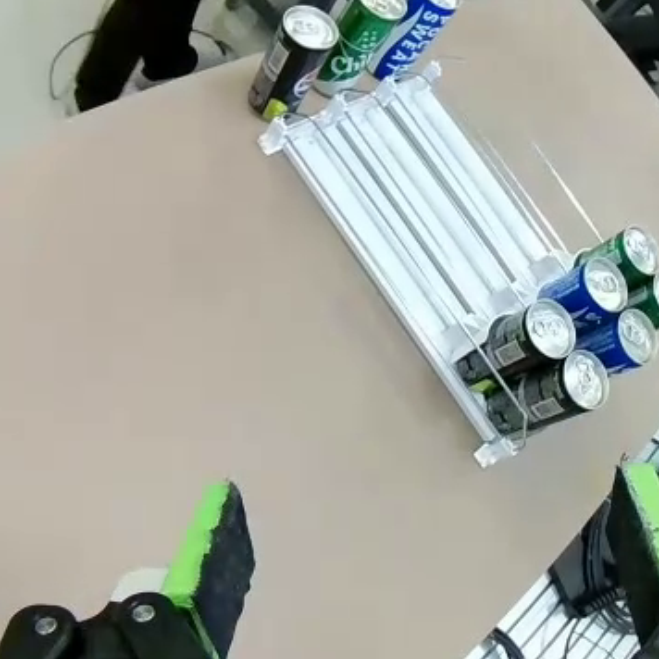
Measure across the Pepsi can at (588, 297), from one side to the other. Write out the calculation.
Physical span ≈ 5.2 cm
Edge pixels: (572, 270), (602, 321)
Apparent span = √((602 - 572)² + (321 - 270)²) = 59 px
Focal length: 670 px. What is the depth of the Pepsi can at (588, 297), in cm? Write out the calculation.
Distance = focal length × physical span / apparent span = 670 × 5.2 / 59 = 59.1 cm
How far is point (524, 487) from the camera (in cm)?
62.7
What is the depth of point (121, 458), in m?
0.472
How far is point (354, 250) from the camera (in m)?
0.630
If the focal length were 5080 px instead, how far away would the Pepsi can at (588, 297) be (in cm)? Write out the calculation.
Distance = focal length × physical span / apparent span = 5080 × 5.2 / 59 = 447.7 cm
